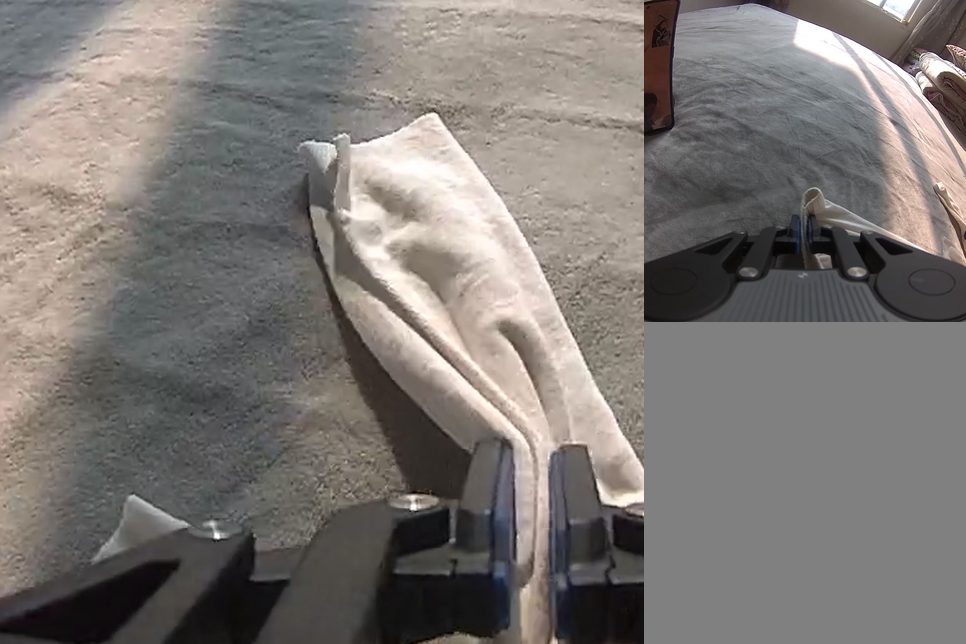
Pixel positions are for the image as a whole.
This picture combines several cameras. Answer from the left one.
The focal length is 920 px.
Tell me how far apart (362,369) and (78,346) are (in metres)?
0.079

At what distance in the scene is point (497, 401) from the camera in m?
0.169

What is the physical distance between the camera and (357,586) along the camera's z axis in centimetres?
8.1

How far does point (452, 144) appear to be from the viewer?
9.74 inches

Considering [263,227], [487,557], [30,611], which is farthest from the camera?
[263,227]

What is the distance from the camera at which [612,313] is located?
0.199 meters

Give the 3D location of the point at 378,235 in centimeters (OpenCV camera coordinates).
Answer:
(1.3, -2.1, 21.7)

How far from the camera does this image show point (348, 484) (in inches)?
7.32

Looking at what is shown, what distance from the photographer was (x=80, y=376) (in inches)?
8.96

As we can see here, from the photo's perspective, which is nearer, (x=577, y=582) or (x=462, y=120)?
(x=577, y=582)

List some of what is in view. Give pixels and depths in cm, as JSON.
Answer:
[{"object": "long narrow strip", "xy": [441, 274], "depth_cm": 19.7}]

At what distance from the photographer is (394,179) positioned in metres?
0.228

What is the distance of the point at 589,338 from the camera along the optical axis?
195mm

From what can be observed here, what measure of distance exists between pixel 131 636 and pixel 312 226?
0.182m

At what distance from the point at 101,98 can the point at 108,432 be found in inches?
6.02

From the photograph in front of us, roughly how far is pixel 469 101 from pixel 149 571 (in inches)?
8.50

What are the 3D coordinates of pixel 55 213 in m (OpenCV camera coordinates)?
(-0.084, -0.032, 0.278)

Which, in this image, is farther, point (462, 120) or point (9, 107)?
point (9, 107)
